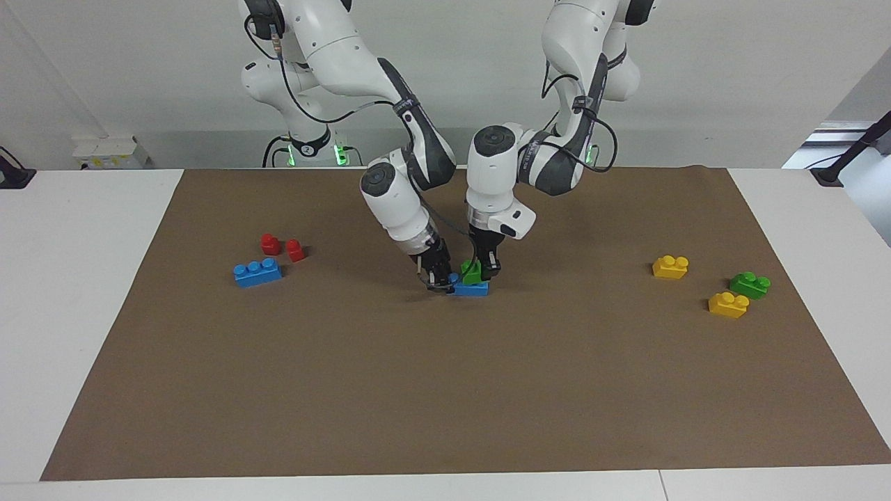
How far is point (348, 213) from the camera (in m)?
1.141
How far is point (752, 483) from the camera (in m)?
0.786
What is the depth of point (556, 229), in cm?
111.7
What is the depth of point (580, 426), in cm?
83.8
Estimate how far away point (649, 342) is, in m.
0.938
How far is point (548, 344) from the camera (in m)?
0.936
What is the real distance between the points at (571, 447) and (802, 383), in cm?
52.9
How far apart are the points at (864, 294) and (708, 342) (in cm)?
45.3
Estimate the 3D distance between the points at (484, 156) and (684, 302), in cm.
64.4
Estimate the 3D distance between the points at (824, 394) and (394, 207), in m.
0.962
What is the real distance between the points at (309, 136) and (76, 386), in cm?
80.3
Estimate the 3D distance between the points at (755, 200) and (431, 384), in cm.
104.3
